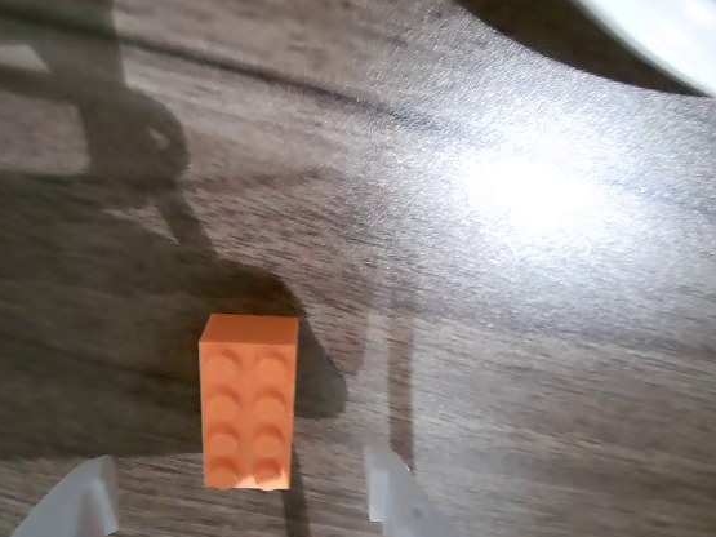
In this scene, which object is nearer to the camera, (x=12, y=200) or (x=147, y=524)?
(x=12, y=200)

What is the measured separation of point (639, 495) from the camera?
4.08 inches

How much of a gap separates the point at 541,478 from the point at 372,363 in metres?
0.047

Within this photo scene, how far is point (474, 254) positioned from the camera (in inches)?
3.17

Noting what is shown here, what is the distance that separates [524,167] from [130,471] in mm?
94

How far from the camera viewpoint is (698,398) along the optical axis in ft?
0.316

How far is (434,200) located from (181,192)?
0.041 m

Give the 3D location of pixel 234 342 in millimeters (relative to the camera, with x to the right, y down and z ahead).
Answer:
(-20, 12, 69)

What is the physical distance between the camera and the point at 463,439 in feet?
0.305

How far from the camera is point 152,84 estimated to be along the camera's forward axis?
0.215 feet

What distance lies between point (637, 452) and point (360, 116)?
9.0 centimetres

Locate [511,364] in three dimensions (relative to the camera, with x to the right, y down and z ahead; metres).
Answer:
(0.029, 0.019, 0.088)

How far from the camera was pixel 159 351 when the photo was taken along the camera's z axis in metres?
0.079

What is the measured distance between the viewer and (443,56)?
0.230 feet

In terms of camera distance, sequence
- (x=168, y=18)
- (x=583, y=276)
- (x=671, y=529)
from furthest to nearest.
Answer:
(x=671, y=529) > (x=583, y=276) > (x=168, y=18)

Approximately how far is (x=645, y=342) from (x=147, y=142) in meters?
0.096

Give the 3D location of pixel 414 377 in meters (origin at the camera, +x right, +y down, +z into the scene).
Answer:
(0.011, 0.021, 0.087)

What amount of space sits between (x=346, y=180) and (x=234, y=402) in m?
0.041

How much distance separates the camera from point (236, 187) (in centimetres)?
7.2

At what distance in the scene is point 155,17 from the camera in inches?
2.50

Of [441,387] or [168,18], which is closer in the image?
[168,18]

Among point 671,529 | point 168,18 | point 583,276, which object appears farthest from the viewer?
point 671,529
